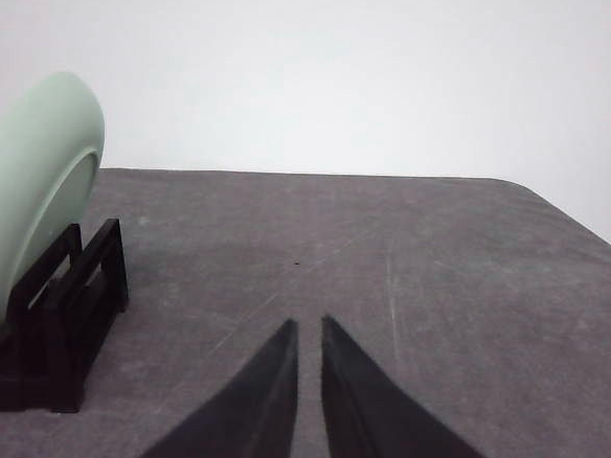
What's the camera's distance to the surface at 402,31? approx. 66.6 cm
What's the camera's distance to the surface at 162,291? approx. 41.7 cm
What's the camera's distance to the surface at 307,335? approx. 37.2 cm
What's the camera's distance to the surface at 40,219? approx. 25.6 cm
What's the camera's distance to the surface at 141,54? approx. 66.5 cm
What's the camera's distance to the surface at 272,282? approx. 44.1 cm
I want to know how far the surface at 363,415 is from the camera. approx. 7.9 cm
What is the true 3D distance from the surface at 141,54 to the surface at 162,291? approx. 40.2 cm
